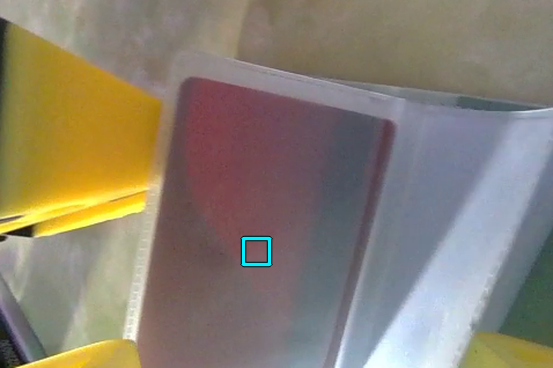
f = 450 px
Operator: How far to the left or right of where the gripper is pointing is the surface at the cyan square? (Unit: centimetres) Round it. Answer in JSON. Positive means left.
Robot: {"left_cm": 1}
